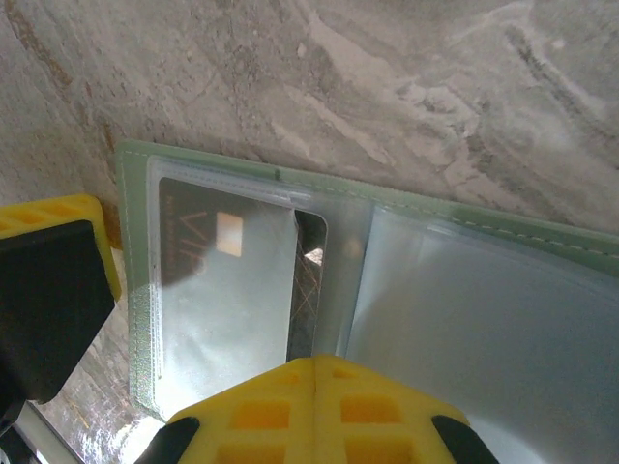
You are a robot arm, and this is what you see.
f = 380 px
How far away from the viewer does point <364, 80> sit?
About 8.5 cm

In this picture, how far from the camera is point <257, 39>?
About 9.6 cm

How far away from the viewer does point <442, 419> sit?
About 6.2 cm

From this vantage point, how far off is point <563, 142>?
About 6.9 cm

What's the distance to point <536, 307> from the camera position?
About 7.5 cm

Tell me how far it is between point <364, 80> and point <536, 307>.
About 6.0 cm

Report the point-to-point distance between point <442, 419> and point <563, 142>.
About 5.4 cm

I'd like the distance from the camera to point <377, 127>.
About 8.6 cm

